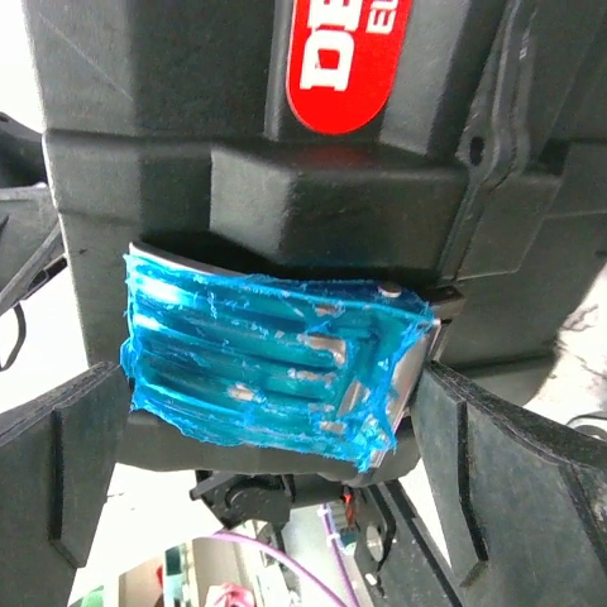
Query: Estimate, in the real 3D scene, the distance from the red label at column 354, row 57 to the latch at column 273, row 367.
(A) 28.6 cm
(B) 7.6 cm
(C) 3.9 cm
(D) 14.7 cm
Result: (B) 7.6 cm
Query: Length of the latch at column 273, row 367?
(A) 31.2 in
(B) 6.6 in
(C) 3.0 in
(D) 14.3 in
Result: (C) 3.0 in
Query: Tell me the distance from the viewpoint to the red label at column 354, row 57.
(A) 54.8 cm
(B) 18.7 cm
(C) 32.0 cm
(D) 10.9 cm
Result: (D) 10.9 cm
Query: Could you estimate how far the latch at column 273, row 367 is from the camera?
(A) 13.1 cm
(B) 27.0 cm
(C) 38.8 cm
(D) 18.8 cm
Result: (A) 13.1 cm
